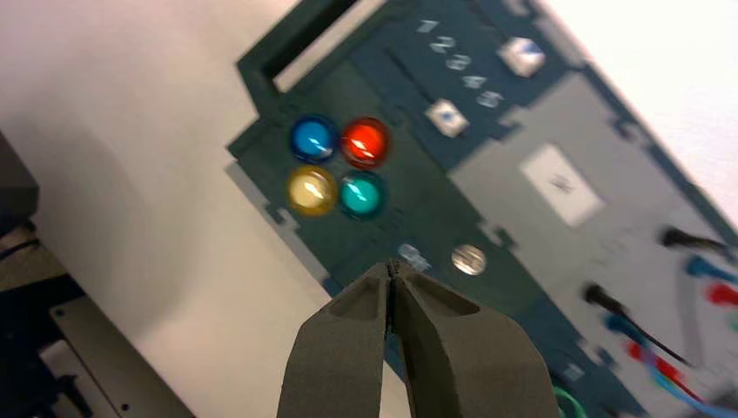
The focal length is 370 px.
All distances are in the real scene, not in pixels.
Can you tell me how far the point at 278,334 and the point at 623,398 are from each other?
27.1 cm

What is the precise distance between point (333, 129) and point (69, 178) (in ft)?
0.959

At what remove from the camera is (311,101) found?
0.786 feet

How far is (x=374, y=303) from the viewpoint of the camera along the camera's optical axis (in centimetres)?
9.7

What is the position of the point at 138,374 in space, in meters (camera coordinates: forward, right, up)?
(0.491, -0.306, -0.225)

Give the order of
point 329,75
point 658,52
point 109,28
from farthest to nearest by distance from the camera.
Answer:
point 109,28
point 658,52
point 329,75

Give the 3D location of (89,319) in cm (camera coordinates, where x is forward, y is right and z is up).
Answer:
(48.3, -36.7, -14.8)

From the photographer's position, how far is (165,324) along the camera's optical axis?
1.167ft

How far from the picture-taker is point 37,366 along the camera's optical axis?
15.48 inches

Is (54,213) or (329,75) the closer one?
(329,75)

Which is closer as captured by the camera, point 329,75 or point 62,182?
point 329,75

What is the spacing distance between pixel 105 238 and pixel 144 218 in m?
0.046

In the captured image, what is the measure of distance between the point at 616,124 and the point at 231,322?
0.347m

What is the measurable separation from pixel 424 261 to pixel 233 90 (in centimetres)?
23.1

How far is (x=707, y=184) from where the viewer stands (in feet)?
0.993

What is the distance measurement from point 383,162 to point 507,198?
0.082m

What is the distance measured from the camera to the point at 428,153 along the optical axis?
0.235m

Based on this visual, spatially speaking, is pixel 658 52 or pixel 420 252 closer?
pixel 420 252

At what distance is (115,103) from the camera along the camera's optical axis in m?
0.344

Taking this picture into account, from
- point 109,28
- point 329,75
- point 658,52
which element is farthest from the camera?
point 109,28

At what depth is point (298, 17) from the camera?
237 mm

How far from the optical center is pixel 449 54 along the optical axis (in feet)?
0.754

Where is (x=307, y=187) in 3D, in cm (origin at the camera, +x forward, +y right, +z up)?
(23.6, -3.8, 1.2)
